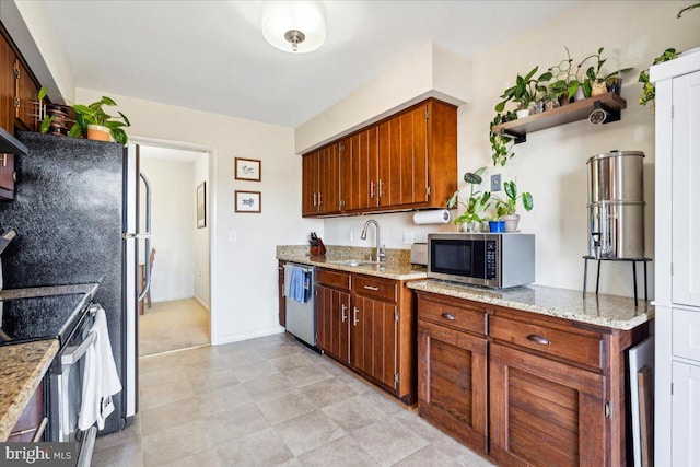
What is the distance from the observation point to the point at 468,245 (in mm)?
2018

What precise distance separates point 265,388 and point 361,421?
0.85 meters

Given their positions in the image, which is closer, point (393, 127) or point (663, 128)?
point (663, 128)

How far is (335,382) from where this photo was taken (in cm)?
264

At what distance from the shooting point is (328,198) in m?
3.61

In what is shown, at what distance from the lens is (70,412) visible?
3.81 ft

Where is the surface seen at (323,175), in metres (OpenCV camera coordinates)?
(-0.30, -0.65, 3.71)

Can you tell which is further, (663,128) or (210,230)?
(210,230)

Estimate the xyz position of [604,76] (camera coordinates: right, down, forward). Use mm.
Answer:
(1408, -872, 1838)

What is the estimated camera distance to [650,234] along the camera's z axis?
1.66 metres

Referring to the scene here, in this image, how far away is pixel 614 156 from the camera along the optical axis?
155 centimetres

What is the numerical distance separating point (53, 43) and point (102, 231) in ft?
4.03

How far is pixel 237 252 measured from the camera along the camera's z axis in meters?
3.68

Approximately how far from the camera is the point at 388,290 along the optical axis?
2338 mm

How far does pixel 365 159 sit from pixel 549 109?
154cm

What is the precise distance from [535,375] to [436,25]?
2.06 m

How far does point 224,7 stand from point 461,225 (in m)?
1.98

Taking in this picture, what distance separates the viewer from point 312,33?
184 centimetres

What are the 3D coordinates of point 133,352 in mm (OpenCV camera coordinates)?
(-1376, 760, 2115)

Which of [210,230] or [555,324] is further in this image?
[210,230]

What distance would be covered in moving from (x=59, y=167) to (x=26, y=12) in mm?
751

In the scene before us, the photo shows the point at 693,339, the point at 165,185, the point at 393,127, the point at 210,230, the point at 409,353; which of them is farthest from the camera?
the point at 165,185

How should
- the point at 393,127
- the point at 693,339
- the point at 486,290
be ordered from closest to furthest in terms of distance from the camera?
the point at 693,339 → the point at 486,290 → the point at 393,127
